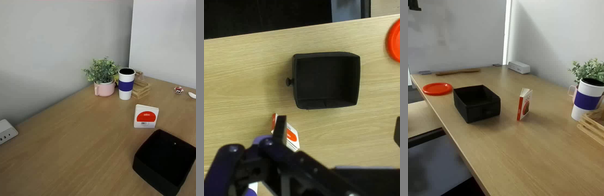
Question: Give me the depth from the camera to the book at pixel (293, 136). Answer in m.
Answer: 0.560

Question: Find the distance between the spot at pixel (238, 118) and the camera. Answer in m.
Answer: 0.588

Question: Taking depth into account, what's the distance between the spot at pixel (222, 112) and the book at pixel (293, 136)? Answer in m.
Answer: 0.217

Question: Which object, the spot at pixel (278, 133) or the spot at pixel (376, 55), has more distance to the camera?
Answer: spot at pixel (376, 55)

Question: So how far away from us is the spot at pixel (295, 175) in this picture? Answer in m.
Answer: 0.088

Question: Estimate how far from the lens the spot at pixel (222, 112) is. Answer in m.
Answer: 0.577

